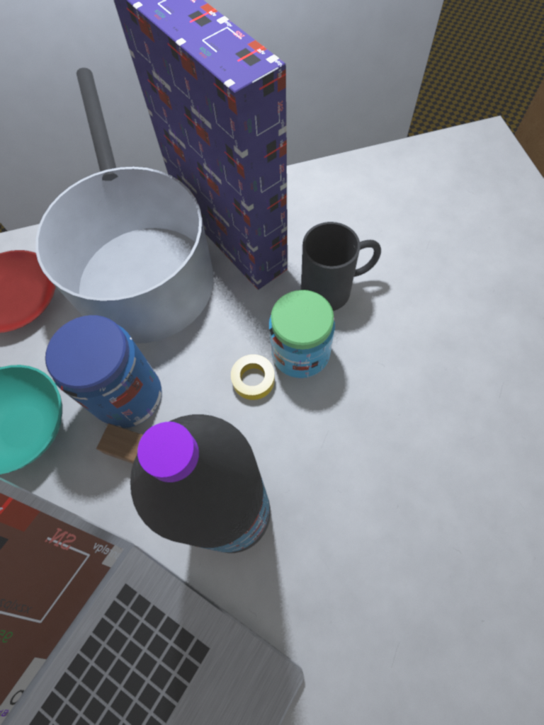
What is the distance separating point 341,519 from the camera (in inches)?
20.71

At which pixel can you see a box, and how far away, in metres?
[217, 124], 0.440 metres

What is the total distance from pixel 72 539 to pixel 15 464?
0.152 m

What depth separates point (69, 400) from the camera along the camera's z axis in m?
0.596

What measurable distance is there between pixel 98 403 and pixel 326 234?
1.110 ft

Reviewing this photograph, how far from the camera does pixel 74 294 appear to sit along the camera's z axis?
0.524 m

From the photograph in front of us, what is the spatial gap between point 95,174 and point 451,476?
1.889 ft

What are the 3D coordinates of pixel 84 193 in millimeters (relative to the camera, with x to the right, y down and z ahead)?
(-244, -220, 608)

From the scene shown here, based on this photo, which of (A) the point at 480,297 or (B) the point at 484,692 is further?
(A) the point at 480,297

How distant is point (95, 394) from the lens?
469 millimetres

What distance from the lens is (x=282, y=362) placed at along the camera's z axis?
22.26 inches

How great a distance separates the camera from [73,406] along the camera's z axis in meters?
0.593

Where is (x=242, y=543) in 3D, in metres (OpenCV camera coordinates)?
(-0.027, 0.166, 0.427)

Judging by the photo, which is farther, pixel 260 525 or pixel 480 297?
pixel 480 297

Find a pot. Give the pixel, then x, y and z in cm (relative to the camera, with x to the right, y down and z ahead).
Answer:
(127, 242), at (-21.5, -17.8, 69.0)

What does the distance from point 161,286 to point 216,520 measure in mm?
311

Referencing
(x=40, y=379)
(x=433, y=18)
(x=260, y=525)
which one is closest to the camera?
(x=260, y=525)

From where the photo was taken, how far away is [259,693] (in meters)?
0.453

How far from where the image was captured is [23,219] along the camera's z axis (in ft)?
3.422
